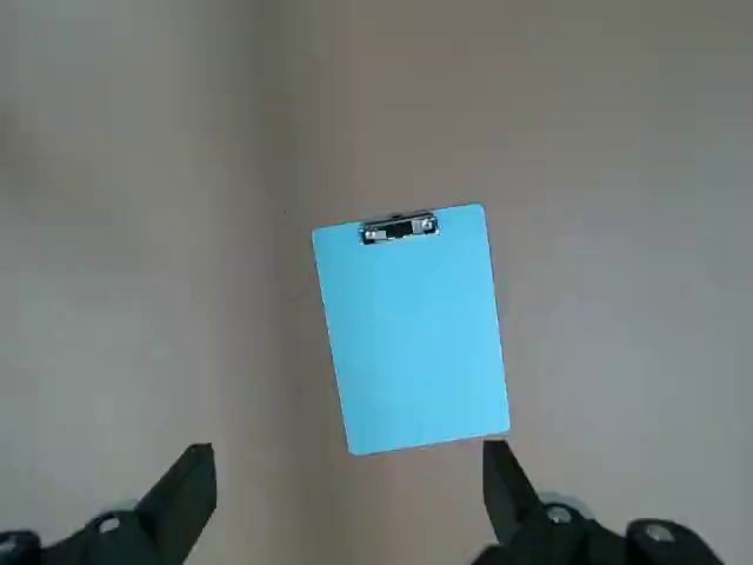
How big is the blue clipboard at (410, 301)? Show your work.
Actual size ≈ 30.5 cm
Edges: (397, 216), (432, 443)
Apparent size = √((432 - 397)² + (443 - 216)²) = 230 px
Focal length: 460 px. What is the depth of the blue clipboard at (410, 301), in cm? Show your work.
Distance from the camera = focal length · actual size / apparent size = 460 · 30.5 / 230 = 61.0 cm
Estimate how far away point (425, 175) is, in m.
0.577
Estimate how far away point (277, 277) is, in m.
0.585
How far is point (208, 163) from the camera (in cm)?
57.0
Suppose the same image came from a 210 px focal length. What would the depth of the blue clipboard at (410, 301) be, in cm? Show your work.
Distance from the camera = focal length · actual size / apparent size = 210 · 30.5 / 230 = 27.8 cm
